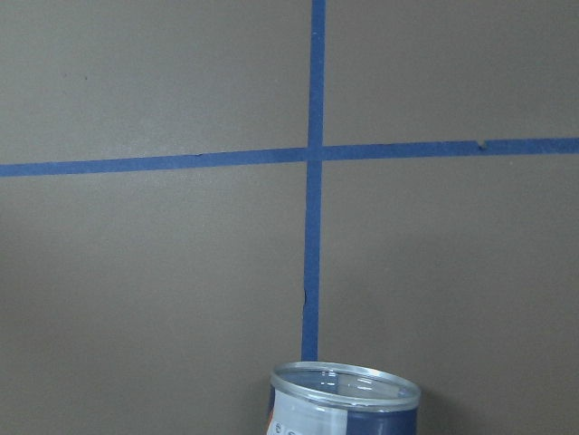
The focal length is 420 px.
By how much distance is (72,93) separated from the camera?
334mm

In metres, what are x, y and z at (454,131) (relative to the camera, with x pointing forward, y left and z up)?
(0.263, -0.103, 0.055)

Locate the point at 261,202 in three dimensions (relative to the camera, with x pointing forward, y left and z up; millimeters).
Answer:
(283, 19, 11)

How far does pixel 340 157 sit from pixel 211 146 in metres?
0.093

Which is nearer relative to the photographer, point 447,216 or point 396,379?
point 396,379

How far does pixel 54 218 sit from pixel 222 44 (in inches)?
7.13

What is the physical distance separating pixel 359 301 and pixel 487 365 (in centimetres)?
7.9

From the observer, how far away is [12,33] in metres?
0.359

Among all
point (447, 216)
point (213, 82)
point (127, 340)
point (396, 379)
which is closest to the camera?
point (396, 379)

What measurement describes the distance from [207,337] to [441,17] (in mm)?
261

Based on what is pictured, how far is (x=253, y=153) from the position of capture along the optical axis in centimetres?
29.0

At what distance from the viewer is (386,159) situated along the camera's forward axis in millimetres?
269

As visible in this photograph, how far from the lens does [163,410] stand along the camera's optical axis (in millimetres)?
272

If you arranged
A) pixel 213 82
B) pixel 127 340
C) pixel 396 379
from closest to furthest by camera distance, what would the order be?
pixel 396 379 → pixel 127 340 → pixel 213 82

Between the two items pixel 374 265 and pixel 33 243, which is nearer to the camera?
pixel 374 265

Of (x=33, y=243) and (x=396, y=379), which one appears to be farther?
(x=33, y=243)

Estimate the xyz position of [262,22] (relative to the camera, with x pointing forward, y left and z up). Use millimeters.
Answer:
(307, 20, 144)

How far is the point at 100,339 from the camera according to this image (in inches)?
11.46

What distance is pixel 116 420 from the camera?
278mm

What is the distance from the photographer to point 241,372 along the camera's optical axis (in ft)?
0.872

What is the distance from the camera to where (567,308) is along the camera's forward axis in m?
0.232

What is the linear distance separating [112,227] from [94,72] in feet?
0.423

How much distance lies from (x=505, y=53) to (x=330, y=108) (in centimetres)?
11.4
